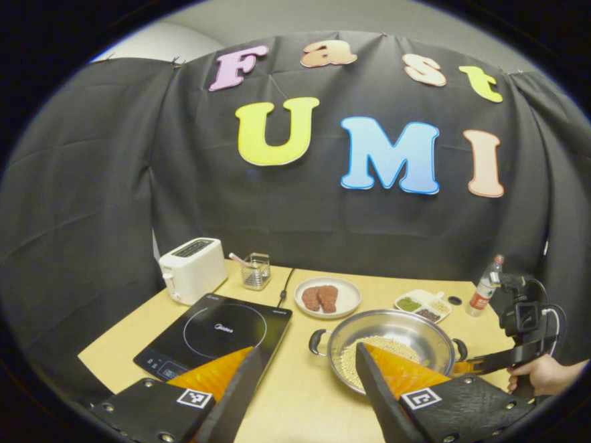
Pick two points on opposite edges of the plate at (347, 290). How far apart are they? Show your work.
Physical size ≈ 22.5 cm
Opposite edges: (294, 298), (361, 298)
Apparent size = 361 - 294 = 67 px
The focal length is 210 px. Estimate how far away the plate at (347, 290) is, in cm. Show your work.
Depth = focal length · physical size / apparent size = 210 · 22.5 / 67 = 70.5 cm
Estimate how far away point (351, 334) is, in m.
0.46
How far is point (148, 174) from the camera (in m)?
0.85
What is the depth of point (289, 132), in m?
0.73
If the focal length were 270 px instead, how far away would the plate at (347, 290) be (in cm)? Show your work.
Depth = focal length · physical size / apparent size = 270 · 22.5 / 67 = 90.7 cm
